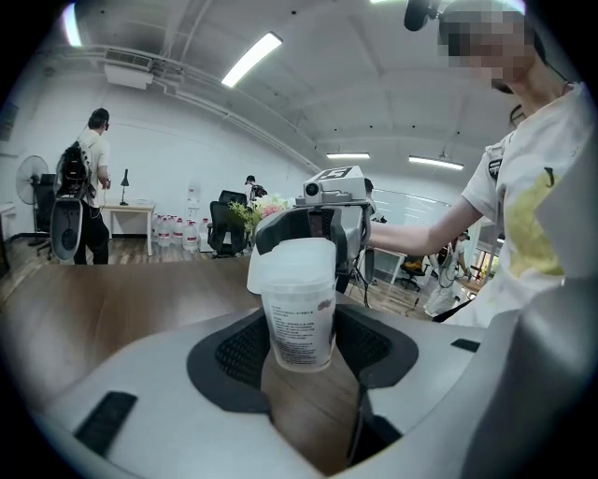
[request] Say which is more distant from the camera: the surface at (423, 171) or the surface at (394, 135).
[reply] the surface at (423, 171)
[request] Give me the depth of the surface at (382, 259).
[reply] around 3.40 metres
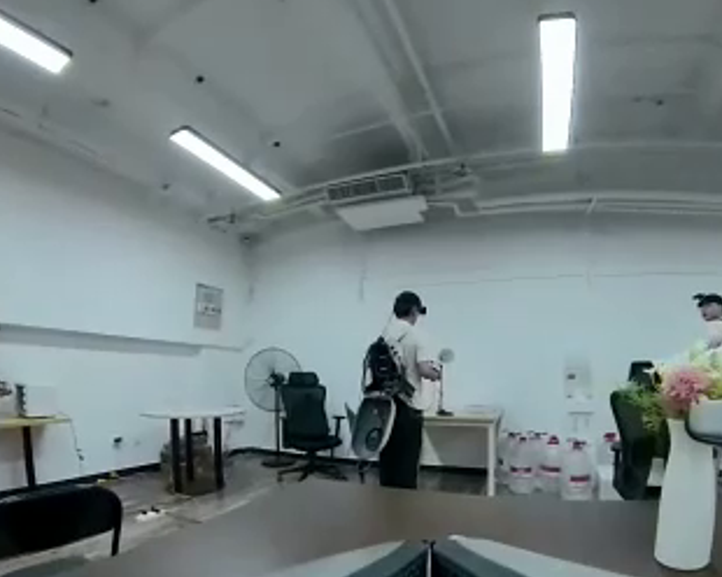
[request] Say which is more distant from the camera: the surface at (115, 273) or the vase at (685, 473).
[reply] the surface at (115, 273)
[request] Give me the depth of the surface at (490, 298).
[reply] around 3.43 metres
